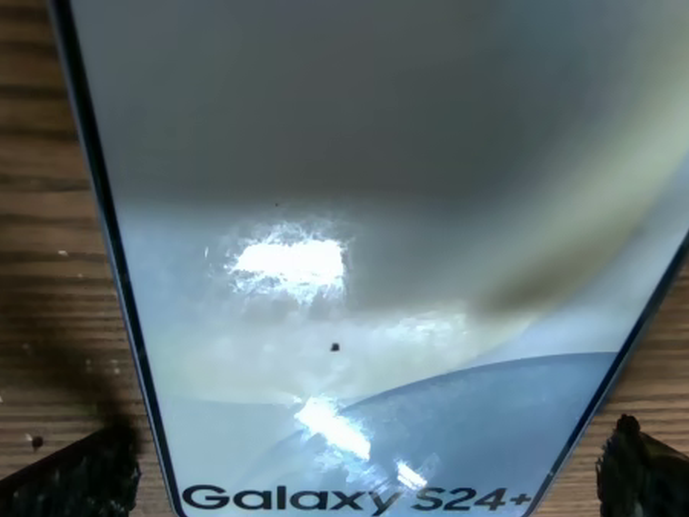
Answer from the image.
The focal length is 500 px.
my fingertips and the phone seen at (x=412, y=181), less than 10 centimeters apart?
yes

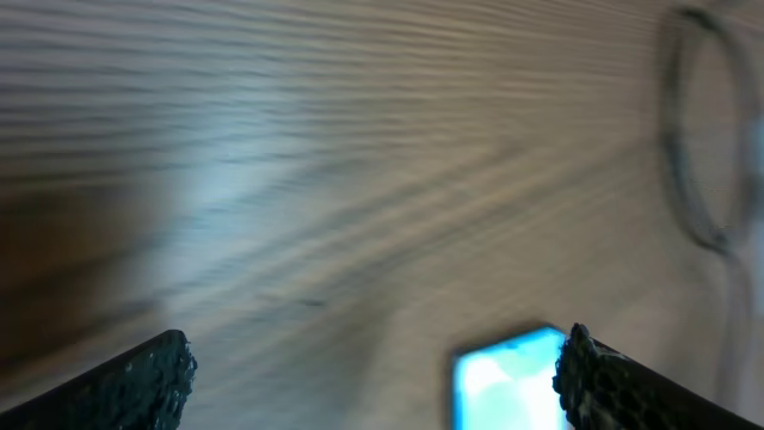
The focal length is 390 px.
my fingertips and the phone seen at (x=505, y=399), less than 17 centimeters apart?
yes

